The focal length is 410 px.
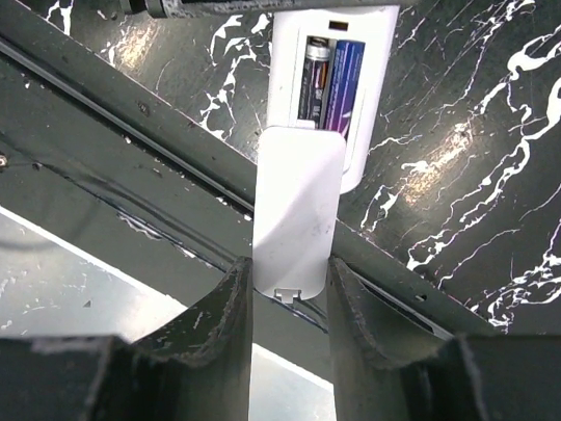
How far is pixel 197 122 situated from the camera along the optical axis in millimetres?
318

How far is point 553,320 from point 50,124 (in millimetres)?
488

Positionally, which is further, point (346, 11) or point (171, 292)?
point (171, 292)

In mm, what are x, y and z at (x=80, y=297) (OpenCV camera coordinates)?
(-196, 86, 405)

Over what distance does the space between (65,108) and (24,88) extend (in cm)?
3.1

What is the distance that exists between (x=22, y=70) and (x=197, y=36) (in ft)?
0.444

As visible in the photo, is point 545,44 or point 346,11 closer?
point 346,11

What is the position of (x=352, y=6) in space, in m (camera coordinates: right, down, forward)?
(0.023, -0.066, 0.131)

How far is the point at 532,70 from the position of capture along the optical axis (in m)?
0.282

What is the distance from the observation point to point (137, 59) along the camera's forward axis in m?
0.299

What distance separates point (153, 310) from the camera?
16.01 inches

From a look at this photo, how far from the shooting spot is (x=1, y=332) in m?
0.434

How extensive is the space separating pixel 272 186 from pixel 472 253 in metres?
0.286

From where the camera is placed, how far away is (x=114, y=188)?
348mm

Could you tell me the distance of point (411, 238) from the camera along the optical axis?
35.4 centimetres

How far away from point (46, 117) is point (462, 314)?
1.341 feet

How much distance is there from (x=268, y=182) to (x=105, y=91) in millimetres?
239

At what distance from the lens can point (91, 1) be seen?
28.3cm

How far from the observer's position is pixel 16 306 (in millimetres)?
416

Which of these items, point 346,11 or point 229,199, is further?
point 229,199

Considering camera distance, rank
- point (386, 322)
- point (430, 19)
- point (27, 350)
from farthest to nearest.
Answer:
point (430, 19)
point (386, 322)
point (27, 350)

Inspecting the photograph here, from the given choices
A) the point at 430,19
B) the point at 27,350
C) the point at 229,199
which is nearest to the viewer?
the point at 27,350

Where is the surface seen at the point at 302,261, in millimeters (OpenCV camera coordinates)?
(8, 19, 149)
